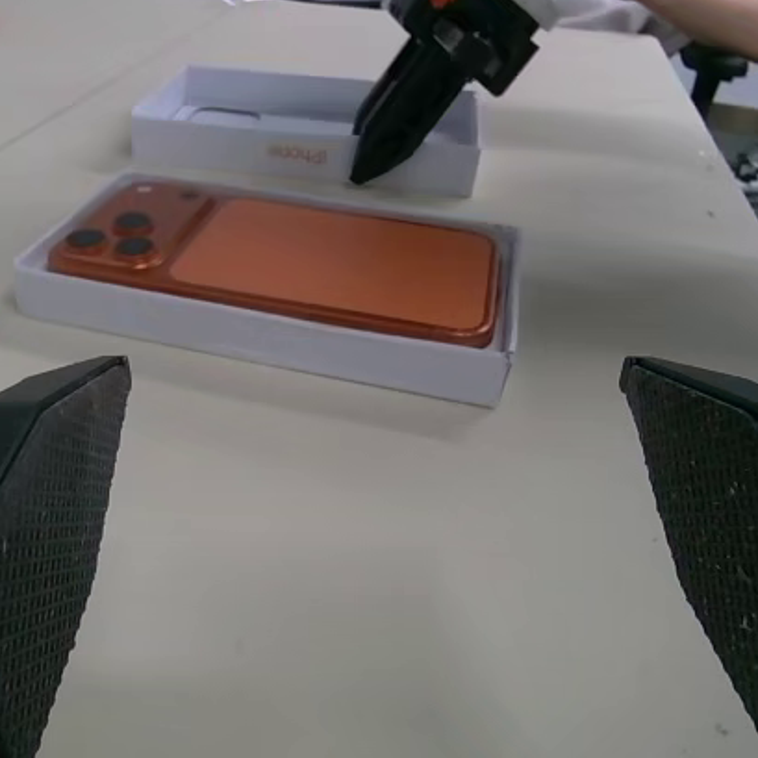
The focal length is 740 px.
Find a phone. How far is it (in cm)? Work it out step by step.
Pixel: (269, 265)
Edge pixels: (81, 224), (500, 293)
Span in the image = √((500 - 81)² + (293 - 224)²) = 425 px
Physical span ≈ 15.2 cm
Distance = focal length · physical span / span in the image = 740 · 15.2 / 425 = 26.5 cm
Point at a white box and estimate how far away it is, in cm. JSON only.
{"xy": [286, 108], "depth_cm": 44.0}
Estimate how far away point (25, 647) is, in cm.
6.7
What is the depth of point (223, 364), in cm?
24.5
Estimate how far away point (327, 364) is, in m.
0.238
